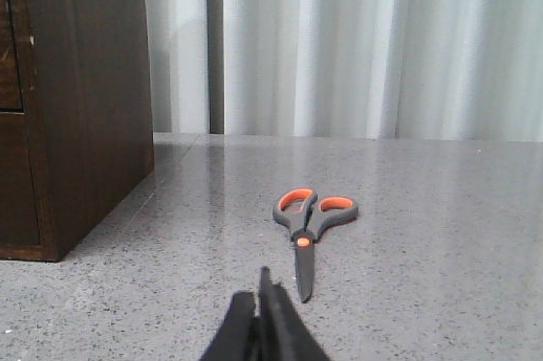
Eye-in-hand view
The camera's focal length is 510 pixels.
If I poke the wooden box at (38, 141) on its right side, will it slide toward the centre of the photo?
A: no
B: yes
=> A: no
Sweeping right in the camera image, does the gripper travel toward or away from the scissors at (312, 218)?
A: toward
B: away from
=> A: toward
